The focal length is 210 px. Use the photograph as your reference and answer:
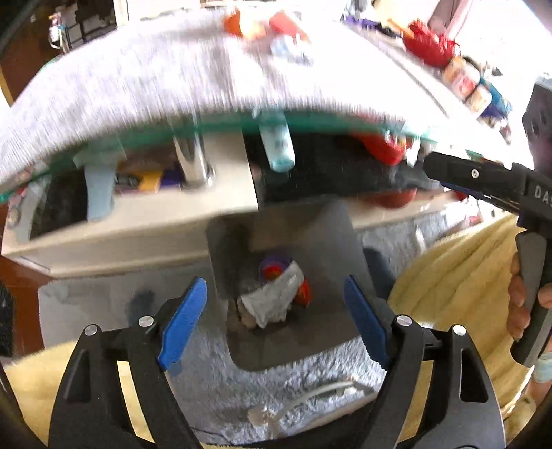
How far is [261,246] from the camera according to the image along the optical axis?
16.45 inches

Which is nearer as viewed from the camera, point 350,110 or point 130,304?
point 350,110

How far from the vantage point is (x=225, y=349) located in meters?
0.382

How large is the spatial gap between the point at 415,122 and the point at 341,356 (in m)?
0.485

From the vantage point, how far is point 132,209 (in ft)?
0.782

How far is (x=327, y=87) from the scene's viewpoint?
0.487 feet

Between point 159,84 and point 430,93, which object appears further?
point 430,93

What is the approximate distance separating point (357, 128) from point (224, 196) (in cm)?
18.8

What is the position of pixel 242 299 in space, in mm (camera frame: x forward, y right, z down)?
(390, -66, 149)

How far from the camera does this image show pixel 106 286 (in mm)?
368

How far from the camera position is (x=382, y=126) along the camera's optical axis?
15.2cm

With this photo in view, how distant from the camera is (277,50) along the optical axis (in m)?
0.169

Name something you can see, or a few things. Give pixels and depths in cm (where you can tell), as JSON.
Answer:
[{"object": "grey cover", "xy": [137, 79], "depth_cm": 12.2}, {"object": "chrome leg", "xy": [193, 162], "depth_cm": 23.2}, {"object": "dark grey trash bin", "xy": [331, 241], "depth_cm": 27.0}, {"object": "red tin", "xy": [379, 148], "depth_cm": 35.7}, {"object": "spray bottle", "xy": [276, 148], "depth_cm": 29.0}, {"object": "white cable", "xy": [324, 390]}]

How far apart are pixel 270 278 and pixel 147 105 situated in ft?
1.247

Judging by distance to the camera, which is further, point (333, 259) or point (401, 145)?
point (401, 145)

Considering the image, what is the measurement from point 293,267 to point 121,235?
0.325 m

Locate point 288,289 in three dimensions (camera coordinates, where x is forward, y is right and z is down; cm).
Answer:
(40.6, 2.4, 13.2)

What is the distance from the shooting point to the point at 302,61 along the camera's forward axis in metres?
0.167
